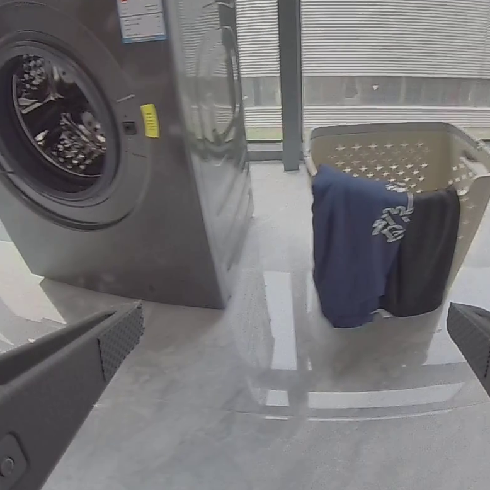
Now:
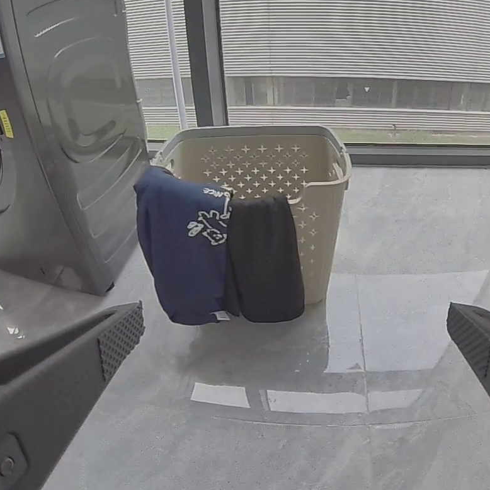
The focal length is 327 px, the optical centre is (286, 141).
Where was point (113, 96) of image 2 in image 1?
[232, 92]
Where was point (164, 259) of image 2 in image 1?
[344, 259]
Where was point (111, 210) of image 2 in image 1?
[230, 215]
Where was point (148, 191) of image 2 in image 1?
[333, 190]
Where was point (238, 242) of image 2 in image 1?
[412, 237]
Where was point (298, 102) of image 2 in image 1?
[375, 100]
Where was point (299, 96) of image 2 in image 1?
[376, 93]
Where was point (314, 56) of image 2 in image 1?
[394, 54]
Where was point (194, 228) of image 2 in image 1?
[378, 226]
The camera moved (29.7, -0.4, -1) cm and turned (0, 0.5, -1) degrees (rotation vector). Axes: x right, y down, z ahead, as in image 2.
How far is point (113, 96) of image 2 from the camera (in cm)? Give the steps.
Match in image 1: (232, 92)
Lens distortion: too large to triangulate
Depth by eye ≈ 74.4 cm
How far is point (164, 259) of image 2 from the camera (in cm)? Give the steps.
Match in image 1: (344, 259)
Lens distortion: too large to triangulate
Depth by eye ≈ 53.0 cm
